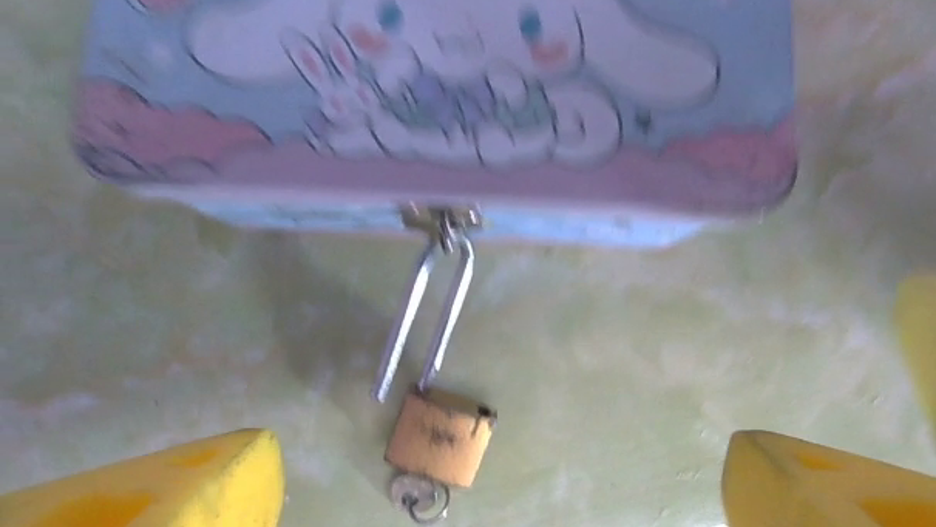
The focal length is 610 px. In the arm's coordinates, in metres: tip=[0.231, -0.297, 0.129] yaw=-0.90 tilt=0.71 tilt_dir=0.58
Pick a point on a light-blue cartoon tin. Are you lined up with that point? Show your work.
Light-blue cartoon tin: pixel (448, 33)
Spot straight below the gripper: (476, 385)
Gap right in the picture ≈ -0.011 m
Gap up in the picture ≈ 0.088 m
Picture right, in the arm's axes = (cos(yaw), sin(yaw)) = (cos(-0.90), sin(-0.90)) = (0.622, -0.783)
Picture up, in the arm's axes = (-sin(yaw), cos(yaw)) = (0.783, 0.622)
Move = gap right · picture right + gap up · picture up = -0.011 · (0.622, -0.783) + 0.088 · (0.783, 0.622) = (0.062, 0.063) m
Target = tip + move = (0.231, -0.297) + (0.062, 0.063) = (0.293, -0.234) m
Distance to move = √(0.062² + 0.063²) = 0.088 m
Lined up (within 0.02 m)? 0.088 ≥ 0.02, so no
